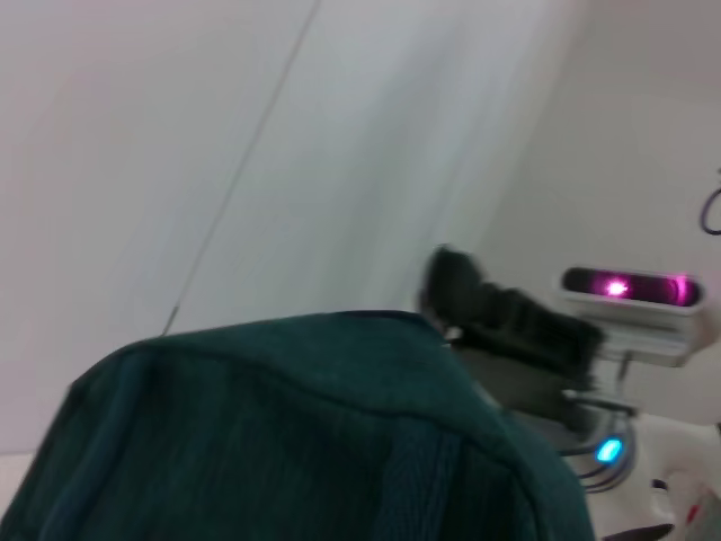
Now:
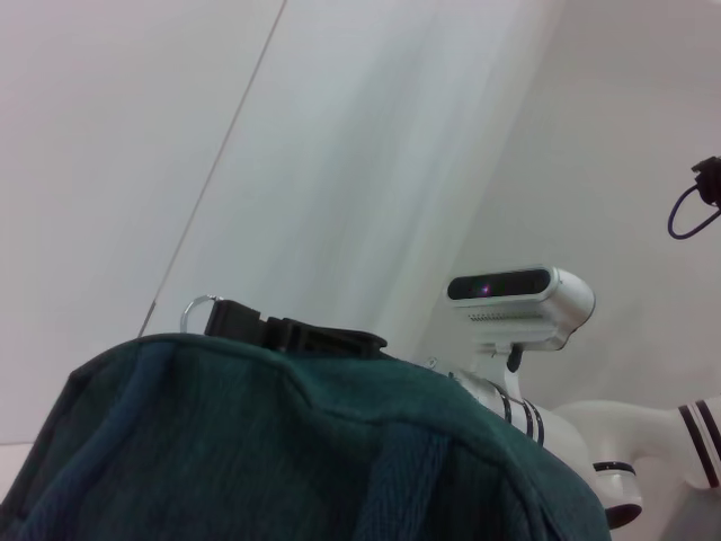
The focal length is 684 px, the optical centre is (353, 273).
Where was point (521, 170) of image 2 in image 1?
[544, 167]
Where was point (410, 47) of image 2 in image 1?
[439, 44]
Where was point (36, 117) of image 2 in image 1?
[68, 119]
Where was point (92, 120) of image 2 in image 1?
[124, 121]
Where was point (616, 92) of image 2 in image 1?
[644, 90]
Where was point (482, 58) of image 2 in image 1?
[510, 54]
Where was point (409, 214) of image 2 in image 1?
[432, 212]
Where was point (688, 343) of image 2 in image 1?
[712, 346]
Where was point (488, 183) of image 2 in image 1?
[510, 180]
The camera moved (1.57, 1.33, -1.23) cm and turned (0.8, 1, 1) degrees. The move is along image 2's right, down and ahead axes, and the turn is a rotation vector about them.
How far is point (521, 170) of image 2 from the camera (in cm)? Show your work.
Match in image 1: (544, 167)
Lens distortion: small
With the camera's turn undone = (544, 167) rotated by (-0.8, -1, -1) degrees = (529, 174)
Shift in x = 529 - 521 = 8 px, too small to triangulate
Depth ~ 163.9 cm
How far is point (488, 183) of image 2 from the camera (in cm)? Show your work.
Match in image 1: (510, 180)
Lens distortion: small
With the camera's turn undone = (510, 180) rotated by (-0.8, -1, -1) degrees = (496, 187)
Shift in x = 496 - 488 = 8 px, too small to triangulate
Depth ~ 160.1 cm
